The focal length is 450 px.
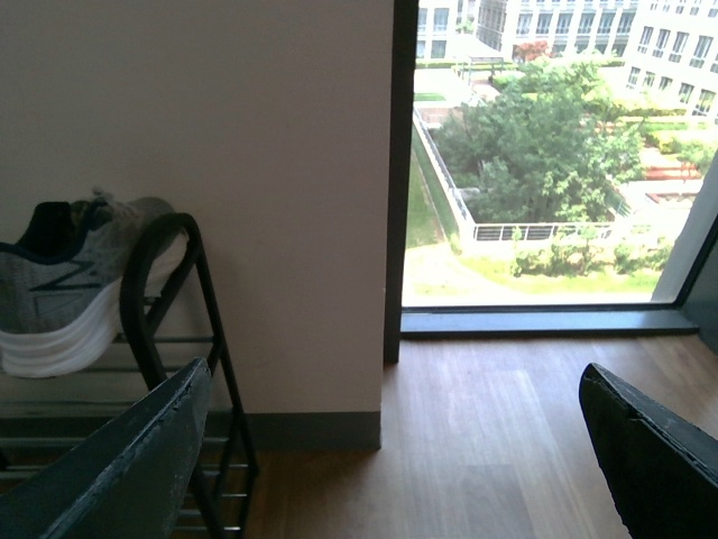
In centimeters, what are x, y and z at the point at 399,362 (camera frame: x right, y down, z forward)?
(9.9, 21.3, 108.7)

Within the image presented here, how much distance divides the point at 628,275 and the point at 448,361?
1.831 feet

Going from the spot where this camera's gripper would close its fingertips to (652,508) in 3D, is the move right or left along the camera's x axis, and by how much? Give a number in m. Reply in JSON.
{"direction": "right", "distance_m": 0.044}

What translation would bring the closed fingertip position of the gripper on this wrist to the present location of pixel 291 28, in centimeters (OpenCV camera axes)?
(-7.9, -28.1, 36.7)

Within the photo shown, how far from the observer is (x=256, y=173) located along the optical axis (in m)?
0.55

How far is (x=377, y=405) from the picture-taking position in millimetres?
821

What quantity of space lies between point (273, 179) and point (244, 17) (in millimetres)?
178

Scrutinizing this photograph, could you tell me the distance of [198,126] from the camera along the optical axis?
0.52m

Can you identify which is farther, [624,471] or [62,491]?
[624,471]

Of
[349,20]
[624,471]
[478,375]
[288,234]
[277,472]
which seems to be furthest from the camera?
[478,375]

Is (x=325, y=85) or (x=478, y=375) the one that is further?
(x=478, y=375)

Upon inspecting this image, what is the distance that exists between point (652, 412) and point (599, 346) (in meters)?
1.23

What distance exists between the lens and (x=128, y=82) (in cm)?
48.7

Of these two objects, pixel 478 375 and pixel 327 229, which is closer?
pixel 327 229

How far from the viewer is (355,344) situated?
0.73 metres

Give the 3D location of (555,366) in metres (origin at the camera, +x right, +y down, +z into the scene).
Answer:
(0.480, 0.225, 1.086)

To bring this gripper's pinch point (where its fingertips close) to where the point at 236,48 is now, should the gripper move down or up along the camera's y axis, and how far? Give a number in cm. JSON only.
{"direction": "up", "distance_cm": 26.4}

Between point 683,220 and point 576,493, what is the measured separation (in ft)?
2.41

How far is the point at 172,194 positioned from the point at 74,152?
11.6 cm

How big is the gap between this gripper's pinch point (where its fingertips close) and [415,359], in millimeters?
1021

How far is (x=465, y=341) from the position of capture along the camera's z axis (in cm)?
115.0

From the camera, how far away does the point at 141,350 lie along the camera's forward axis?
0.37 m

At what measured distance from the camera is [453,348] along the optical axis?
44.45 inches

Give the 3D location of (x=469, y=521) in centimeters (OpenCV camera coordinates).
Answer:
(19.1, 42.8, 76.8)

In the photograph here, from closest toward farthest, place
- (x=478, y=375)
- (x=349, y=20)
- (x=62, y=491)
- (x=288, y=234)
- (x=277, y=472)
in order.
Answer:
(x=62, y=491) → (x=349, y=20) → (x=288, y=234) → (x=277, y=472) → (x=478, y=375)

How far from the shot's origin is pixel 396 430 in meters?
0.92

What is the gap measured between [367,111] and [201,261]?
280 millimetres
